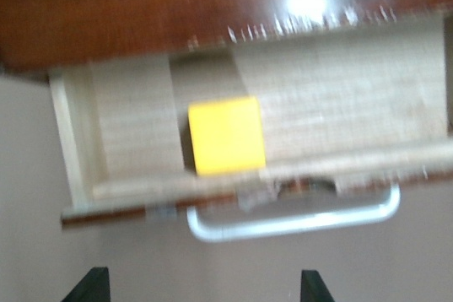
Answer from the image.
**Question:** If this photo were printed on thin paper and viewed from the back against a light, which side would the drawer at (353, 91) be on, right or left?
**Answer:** Left.

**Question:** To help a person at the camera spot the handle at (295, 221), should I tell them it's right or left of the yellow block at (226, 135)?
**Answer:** Right.

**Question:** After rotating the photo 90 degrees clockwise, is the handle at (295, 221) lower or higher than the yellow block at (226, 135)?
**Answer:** Lower.

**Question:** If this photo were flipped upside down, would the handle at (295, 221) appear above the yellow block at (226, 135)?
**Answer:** Yes.

